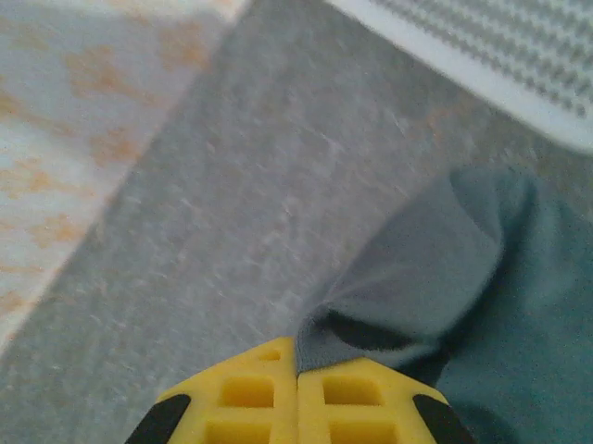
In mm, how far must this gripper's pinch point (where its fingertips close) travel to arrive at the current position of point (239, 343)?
270

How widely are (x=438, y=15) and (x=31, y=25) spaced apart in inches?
13.49

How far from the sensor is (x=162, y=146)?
0.437 meters

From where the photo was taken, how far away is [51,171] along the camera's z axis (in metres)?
0.406

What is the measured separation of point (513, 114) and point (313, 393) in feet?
0.878

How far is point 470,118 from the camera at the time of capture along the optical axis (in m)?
0.272

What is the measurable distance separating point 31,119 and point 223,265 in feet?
0.789

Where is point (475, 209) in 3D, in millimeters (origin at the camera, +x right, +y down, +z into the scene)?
(125, -7, 256)

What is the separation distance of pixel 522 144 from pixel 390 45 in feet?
0.455

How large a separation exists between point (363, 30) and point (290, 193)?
0.164 m

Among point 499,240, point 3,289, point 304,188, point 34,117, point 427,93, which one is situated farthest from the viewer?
point 3,289

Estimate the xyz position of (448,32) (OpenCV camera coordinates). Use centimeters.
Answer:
(11.8, -14.8, 28.4)

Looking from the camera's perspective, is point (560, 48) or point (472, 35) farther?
point (472, 35)

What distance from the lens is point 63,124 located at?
0.379 m

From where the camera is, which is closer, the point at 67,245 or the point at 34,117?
the point at 34,117

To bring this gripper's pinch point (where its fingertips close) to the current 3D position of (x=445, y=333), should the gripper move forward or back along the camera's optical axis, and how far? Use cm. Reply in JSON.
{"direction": "forward", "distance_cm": 14.1}

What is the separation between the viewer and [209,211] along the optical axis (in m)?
0.385

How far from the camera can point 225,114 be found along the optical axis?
395 mm

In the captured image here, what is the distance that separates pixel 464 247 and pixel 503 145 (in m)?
0.082

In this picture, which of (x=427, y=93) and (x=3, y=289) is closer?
(x=427, y=93)

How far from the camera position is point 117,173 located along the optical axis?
1.503 ft

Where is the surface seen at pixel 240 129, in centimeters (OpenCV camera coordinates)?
(-6.3, -9.4, 38.1)

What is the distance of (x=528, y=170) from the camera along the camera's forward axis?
0.249 metres

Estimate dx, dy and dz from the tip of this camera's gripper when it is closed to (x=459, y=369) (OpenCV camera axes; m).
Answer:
(0.105, 0.065, 0.145)

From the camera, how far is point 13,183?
0.390 meters

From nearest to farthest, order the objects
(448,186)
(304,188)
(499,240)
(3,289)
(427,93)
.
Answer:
1. (499,240)
2. (448,186)
3. (427,93)
4. (304,188)
5. (3,289)

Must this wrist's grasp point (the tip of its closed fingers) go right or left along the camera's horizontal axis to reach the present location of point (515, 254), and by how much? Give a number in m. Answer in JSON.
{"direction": "right", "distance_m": 0.143}
